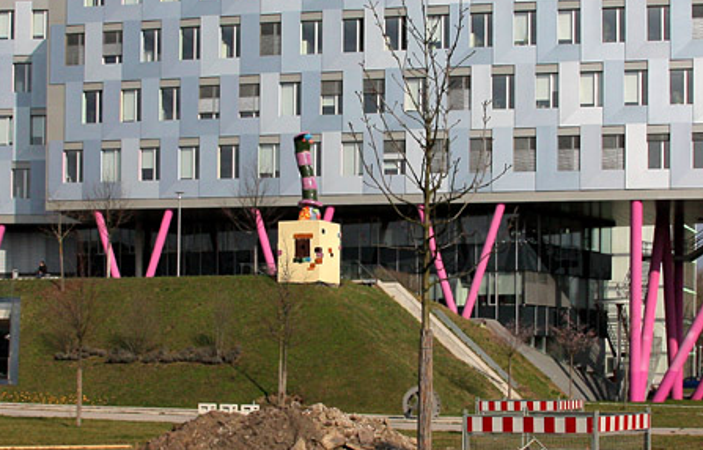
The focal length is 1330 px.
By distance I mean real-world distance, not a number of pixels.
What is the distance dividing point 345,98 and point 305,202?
27.2ft

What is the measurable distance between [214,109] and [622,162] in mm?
21453

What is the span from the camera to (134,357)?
5446 cm

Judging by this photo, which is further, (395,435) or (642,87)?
(642,87)

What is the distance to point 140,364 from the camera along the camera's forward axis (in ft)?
178

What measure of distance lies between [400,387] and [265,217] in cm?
2562

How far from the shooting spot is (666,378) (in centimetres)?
6671

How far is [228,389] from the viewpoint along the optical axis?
50.5 m

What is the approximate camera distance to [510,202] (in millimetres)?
67069

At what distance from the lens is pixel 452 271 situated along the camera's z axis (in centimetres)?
7136

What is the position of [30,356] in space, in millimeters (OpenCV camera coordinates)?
(-13724, 5602, 56958)

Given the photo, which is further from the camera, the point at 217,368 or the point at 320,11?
the point at 320,11

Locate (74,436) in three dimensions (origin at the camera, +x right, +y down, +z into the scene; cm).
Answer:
(-719, 547, 3471)

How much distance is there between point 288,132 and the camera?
6946 centimetres

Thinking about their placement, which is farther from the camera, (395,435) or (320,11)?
(320,11)

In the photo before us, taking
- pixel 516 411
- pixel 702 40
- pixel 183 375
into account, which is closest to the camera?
pixel 516 411

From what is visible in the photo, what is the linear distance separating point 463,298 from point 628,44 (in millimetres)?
16214

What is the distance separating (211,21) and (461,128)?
15.2 m

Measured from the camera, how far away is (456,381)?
51.4 m

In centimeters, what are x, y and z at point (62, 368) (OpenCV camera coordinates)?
(-1204, 597, 5545)

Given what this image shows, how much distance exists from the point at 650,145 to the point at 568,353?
12.8m

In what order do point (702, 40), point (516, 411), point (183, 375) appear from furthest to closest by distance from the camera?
1. point (702, 40)
2. point (183, 375)
3. point (516, 411)

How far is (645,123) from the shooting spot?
6454cm
